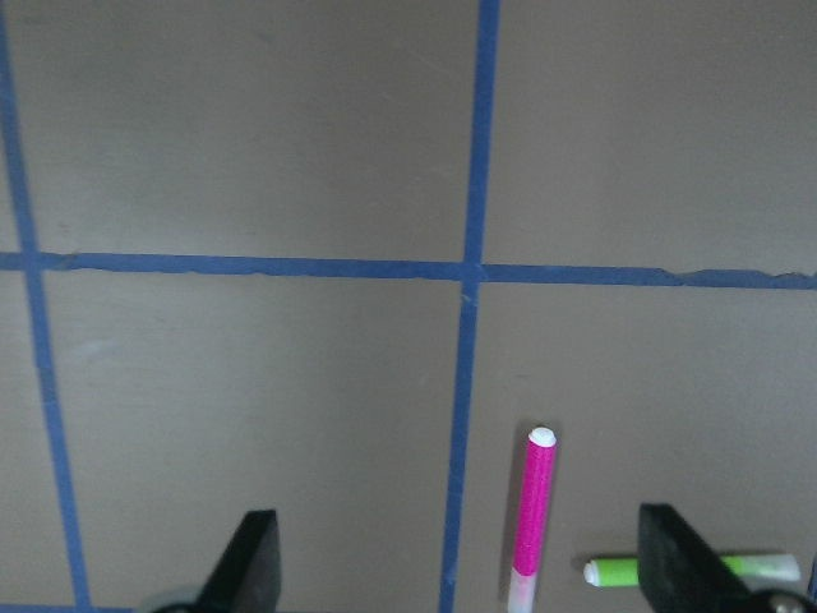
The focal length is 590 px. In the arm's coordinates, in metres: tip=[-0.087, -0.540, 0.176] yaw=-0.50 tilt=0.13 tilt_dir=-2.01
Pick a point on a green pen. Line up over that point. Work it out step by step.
Green pen: at (603, 571)
Where the gripper would land: (432, 340)
Gap right in the picture ≈ 0.102 m
Gap up in the picture ≈ -0.147 m
Picture right, in the arm's axes = (cos(yaw), sin(yaw)) = (cos(-0.50), sin(-0.50)) = (0.878, -0.479)
Picture up, in the arm's axes = (-sin(yaw), cos(yaw)) = (0.479, 0.878)
Move = gap right * picture right + gap up * picture up = 0.102 * (0.878, -0.479) + (-0.147) * (0.479, 0.878) = (0.019, -0.178) m
New position = tip + move = (-0.087, -0.540) + (0.019, -0.178) = (-0.068, -0.718) m
Distance to move = sqrt(0.019^2 + (-0.178)^2) = 0.179 m
Already lined up (within 0.02 m)? 0.179 >= 0.02, so no
